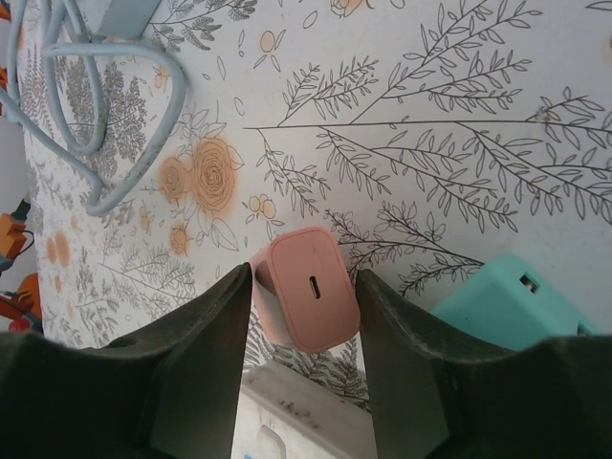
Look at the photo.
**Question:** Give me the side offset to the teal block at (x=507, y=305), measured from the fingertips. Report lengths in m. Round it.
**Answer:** From here, 0.05 m right.

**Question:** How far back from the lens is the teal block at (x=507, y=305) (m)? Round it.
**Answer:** 0.10 m or so.

